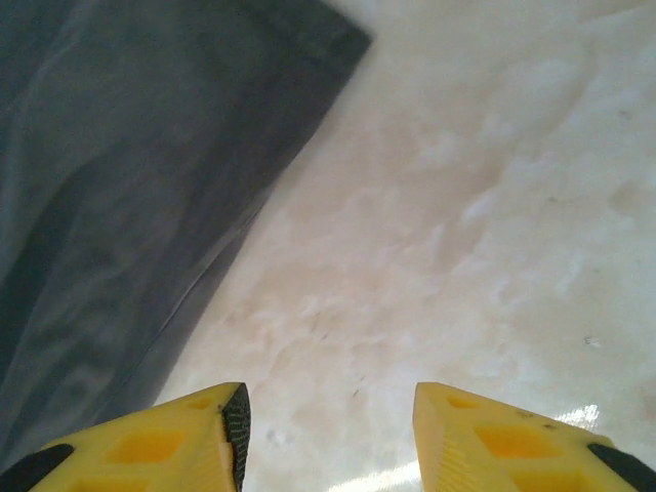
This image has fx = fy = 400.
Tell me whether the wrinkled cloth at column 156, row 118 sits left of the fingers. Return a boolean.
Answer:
true
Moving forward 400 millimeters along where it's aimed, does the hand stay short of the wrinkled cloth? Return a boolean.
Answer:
false
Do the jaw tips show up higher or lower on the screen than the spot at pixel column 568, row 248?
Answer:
lower
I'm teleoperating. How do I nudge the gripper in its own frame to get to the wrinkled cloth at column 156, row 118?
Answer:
left: 94 millimeters, up: 42 millimeters and forward: 160 millimeters
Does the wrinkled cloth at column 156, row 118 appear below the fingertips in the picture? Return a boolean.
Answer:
false
